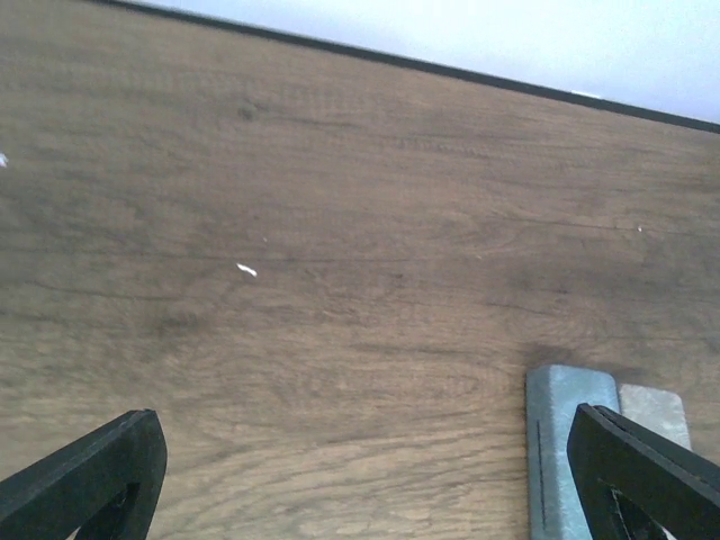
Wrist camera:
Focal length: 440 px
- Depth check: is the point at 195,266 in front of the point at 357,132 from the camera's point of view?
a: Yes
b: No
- a: Yes
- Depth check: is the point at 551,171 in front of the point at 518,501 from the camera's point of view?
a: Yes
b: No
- b: No
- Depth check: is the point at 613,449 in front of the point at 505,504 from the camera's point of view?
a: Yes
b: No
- a: Yes
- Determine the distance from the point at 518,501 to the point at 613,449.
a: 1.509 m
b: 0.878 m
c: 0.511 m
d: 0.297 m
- d: 0.297 m
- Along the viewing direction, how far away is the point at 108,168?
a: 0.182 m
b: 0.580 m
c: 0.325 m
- c: 0.325 m
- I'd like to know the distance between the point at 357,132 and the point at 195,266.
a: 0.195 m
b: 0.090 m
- a: 0.195 m
